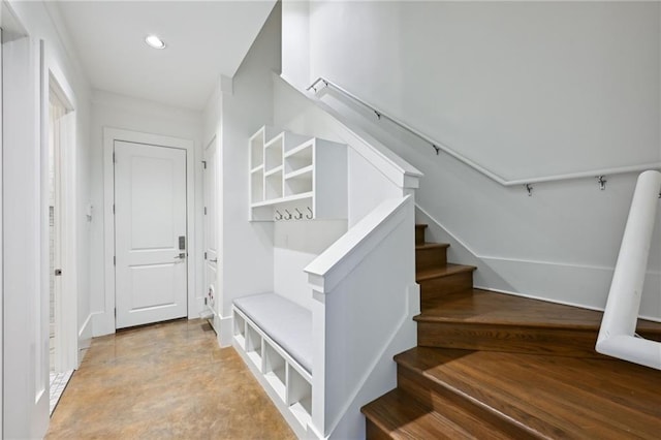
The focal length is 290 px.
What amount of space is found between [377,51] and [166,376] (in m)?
3.74

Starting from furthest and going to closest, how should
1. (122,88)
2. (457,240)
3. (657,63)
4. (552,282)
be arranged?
(122,88)
(457,240)
(552,282)
(657,63)

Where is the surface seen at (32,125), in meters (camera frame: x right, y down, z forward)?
(-1.59, -0.50, 1.52)

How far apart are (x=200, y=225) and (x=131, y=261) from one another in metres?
0.83

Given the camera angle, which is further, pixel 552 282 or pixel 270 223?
pixel 270 223

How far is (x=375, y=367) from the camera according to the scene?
1466mm

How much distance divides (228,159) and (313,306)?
2.06 metres

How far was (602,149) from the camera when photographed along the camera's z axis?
1.71 meters

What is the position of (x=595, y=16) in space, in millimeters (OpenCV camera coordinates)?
(1569, -1208, 1691)

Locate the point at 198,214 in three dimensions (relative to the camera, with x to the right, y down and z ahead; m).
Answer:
(-1.68, -0.07, 3.65)

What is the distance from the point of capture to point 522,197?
2.05 m

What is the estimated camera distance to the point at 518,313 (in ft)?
5.50

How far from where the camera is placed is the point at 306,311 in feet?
8.06

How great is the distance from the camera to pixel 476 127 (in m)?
2.28

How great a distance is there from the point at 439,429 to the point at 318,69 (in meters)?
4.36

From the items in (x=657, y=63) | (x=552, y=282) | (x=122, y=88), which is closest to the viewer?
(x=657, y=63)

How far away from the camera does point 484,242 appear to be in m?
2.26

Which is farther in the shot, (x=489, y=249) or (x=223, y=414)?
(x=489, y=249)

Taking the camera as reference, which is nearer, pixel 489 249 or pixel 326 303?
pixel 326 303

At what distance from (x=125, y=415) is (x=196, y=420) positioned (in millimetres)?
475

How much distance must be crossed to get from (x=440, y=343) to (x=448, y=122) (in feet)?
5.94

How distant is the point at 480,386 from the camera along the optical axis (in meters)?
1.25

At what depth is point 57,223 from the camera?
2348mm
